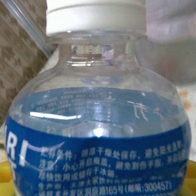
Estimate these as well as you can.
1. Distance of the surface at 30,14 from camera < 100 cm?
yes
2. From this vantage point, how far off is the surface at 17,87 in cm?
79.2
3. Compute the depth difference, the surface at 20,50 minus the surface at 186,26. [cm]
50.1
4. Depth-wise, which is further back, the surface at 149,11 or the surface at 3,145?
surface at 3,145
5. how far apart the surface at 30,14 and the surface at 3,145
[cm]
60.1
6. From the camera's point of view, is the surface at 186,16 more than 50 cm away?
no
7. Can you estimate how far the surface at 186,16 is from the surface at 186,26 in cm?
1.7
